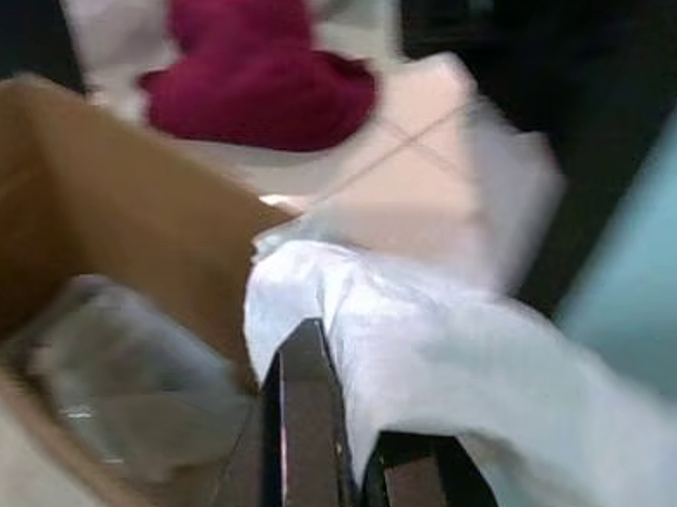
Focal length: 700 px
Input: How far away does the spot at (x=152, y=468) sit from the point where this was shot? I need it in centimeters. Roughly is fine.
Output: Depth: 60 cm.
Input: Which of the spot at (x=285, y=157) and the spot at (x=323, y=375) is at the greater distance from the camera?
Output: The spot at (x=285, y=157) is farther.
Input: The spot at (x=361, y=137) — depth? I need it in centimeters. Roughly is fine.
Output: Depth: 108 cm.
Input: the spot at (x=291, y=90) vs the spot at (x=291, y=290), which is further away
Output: The farther one is the spot at (x=291, y=90).
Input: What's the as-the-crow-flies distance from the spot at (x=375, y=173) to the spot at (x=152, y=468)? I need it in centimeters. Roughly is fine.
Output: Just about 58 cm.
